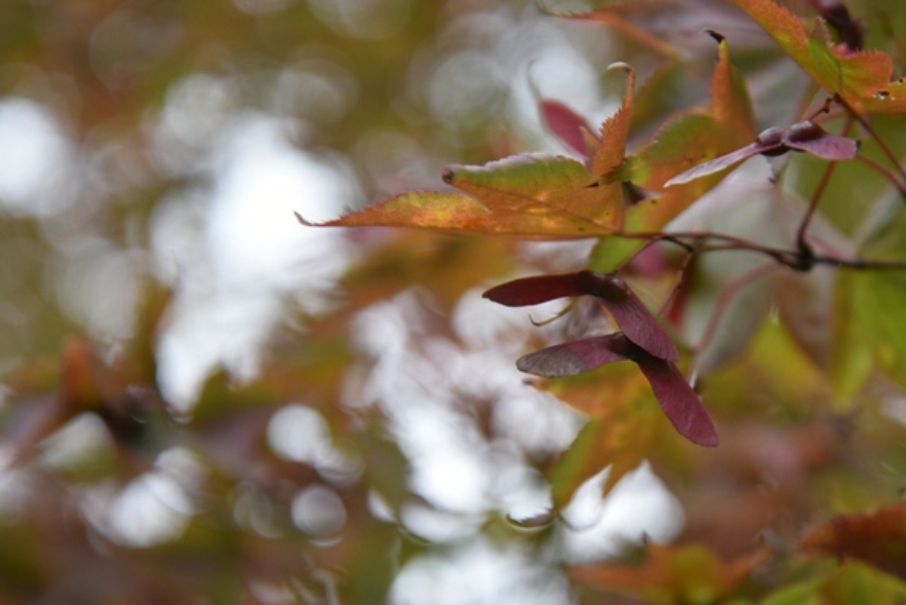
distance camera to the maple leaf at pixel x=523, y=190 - 0.192 meters
